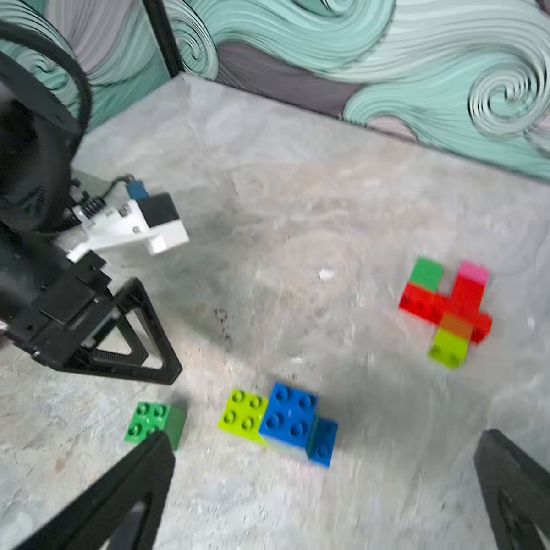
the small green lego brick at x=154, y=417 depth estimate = 29.1 cm
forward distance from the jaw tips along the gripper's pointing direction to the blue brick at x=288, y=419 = 8.7 cm
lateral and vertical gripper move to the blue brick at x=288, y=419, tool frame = 2.1 cm left, 9.3 cm down
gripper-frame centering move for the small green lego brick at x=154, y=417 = 15.5 cm left, 15.6 cm down
